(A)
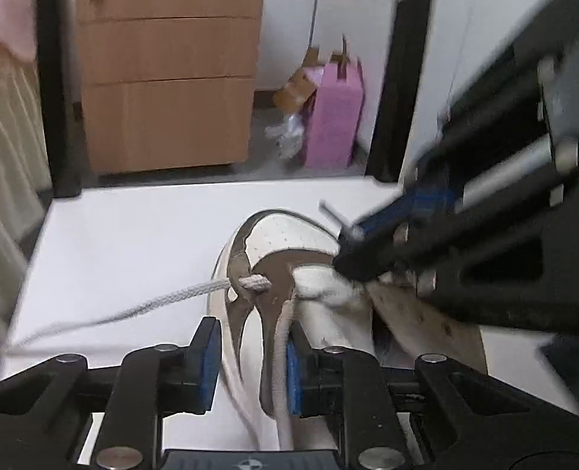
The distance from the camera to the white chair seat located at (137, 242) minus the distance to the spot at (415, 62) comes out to -5.4 cm.
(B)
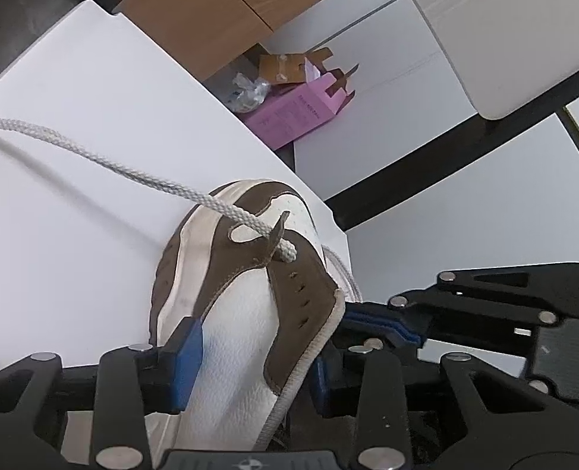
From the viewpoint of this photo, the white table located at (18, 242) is 16.7 cm away.
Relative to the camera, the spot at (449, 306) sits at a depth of 17.1 cm.
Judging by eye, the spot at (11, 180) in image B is 17.3 cm from the camera.
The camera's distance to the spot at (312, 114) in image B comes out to 114.9 cm.
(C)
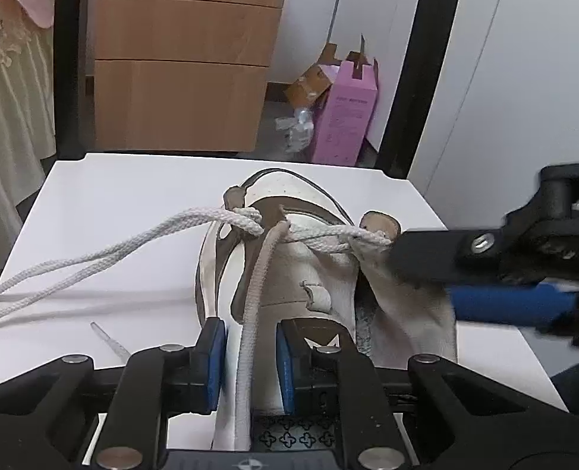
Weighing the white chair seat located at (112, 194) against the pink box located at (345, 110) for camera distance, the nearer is the white chair seat.
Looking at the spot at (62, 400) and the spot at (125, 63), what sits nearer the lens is the spot at (62, 400).
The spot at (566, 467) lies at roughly 5.4 cm from the camera.
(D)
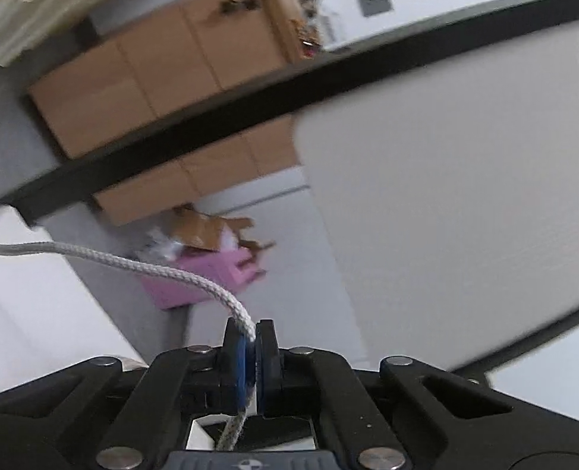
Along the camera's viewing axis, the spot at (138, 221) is 111.3 cm out.
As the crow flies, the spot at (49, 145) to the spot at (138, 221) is 31.6 cm.
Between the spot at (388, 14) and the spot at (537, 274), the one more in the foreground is the spot at (537, 274).
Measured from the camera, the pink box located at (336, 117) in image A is 115.8 cm away.
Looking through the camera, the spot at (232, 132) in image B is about 36.4 cm away.
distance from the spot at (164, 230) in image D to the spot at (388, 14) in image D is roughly 87.7 cm
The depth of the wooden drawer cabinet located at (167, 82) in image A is 92.5 cm.
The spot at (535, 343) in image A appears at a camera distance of 30.0 cm.
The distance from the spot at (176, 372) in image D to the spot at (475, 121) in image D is 26.7 cm.
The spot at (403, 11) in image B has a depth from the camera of 123.1 cm.
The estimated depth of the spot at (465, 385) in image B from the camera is 8.4 cm.
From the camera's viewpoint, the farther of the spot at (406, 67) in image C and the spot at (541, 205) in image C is the spot at (406, 67) in image C.
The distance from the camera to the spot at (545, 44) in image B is 33.3 cm.
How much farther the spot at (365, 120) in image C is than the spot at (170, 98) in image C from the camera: 21.1 cm.
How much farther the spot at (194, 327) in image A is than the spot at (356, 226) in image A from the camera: 10.3 cm.
